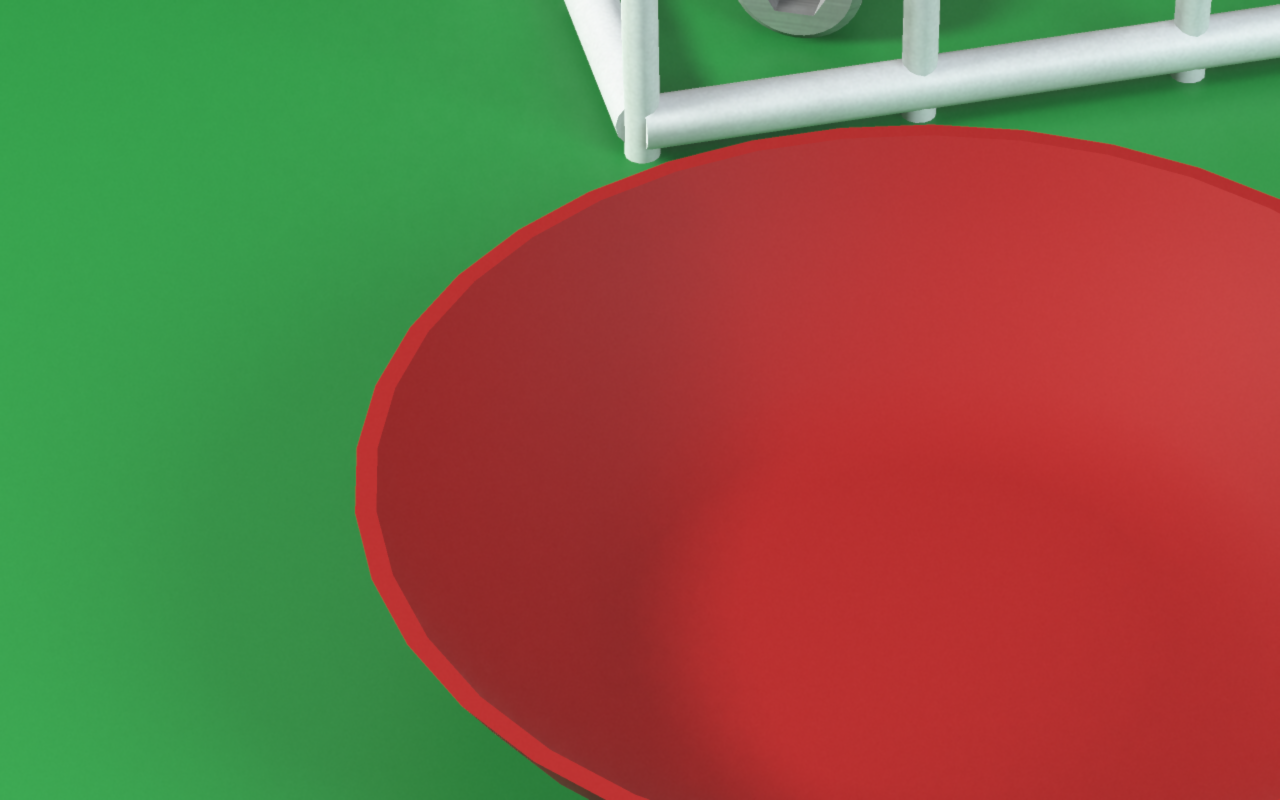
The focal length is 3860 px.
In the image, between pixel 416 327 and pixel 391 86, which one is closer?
pixel 416 327

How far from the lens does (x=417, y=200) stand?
0.661 m

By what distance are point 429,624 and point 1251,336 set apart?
14.5cm

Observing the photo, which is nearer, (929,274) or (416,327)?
(416,327)

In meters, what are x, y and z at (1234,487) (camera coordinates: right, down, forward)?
(0.090, 0.013, 0.584)

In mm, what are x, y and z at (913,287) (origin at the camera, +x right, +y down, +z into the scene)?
(43, -18, 610)

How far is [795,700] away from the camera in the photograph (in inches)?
21.85

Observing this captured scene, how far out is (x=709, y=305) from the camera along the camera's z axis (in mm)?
605

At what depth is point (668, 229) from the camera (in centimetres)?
60.4

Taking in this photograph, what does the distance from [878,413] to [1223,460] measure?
55mm

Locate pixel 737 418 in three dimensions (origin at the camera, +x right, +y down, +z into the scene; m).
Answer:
(0.015, 0.003, 0.600)

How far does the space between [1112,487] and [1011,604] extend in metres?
0.032

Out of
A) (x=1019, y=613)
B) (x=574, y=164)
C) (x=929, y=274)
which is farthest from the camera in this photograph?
(x=574, y=164)

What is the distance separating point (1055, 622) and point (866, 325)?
0.066 m

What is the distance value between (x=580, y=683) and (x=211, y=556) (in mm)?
70

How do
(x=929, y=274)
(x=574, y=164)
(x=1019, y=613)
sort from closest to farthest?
(x=1019, y=613)
(x=929, y=274)
(x=574, y=164)

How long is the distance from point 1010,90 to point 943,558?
0.125 m

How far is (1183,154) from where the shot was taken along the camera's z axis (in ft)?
2.190

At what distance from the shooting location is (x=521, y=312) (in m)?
0.588

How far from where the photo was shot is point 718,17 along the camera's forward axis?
704mm

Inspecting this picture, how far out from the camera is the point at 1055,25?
70.0cm

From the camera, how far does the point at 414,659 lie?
1.868ft
